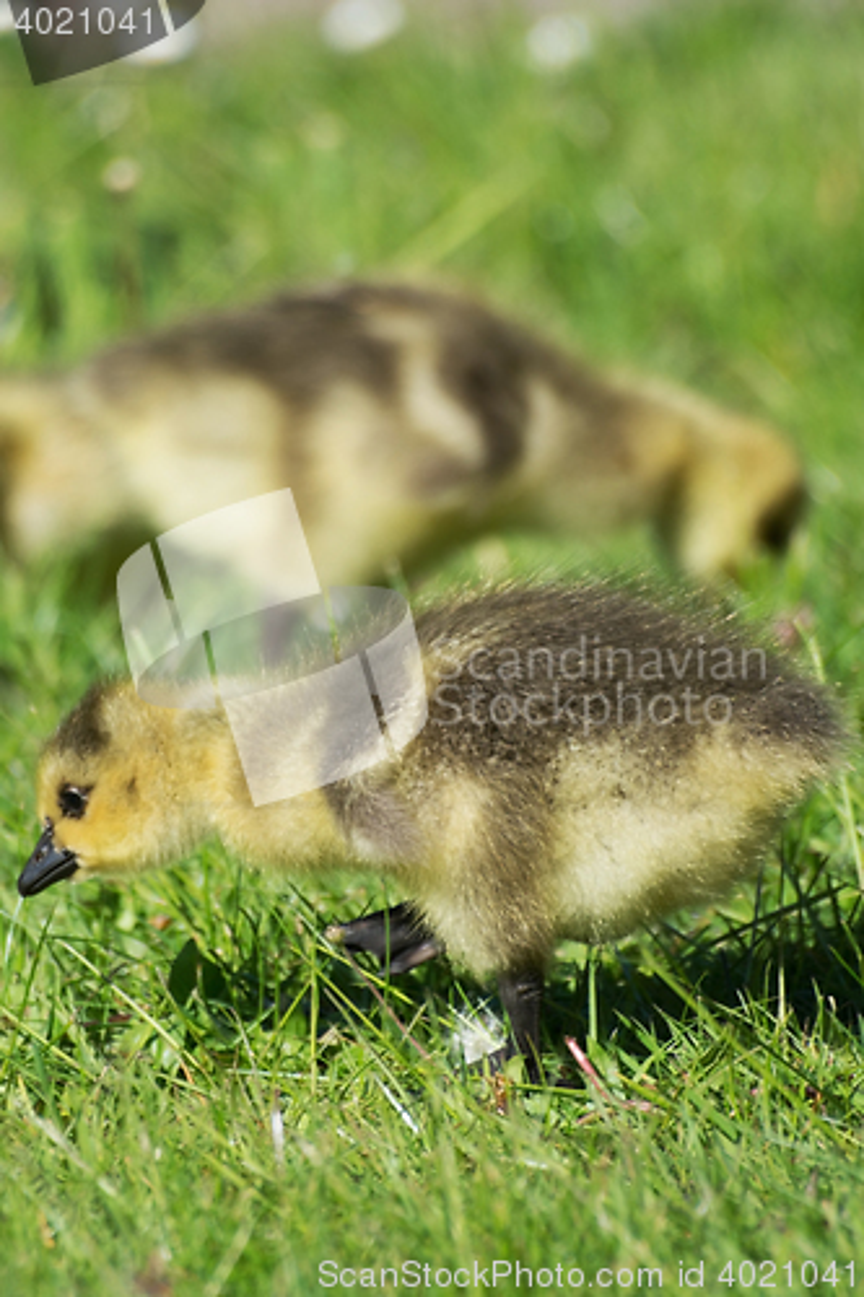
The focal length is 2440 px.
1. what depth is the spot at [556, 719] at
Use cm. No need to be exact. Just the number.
60
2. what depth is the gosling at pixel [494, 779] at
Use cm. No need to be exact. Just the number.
60
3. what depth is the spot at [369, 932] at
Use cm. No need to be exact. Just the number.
64
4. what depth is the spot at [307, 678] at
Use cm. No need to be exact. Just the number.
63
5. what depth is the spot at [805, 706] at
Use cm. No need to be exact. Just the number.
61
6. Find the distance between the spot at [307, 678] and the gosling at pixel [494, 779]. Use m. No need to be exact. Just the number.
0.06
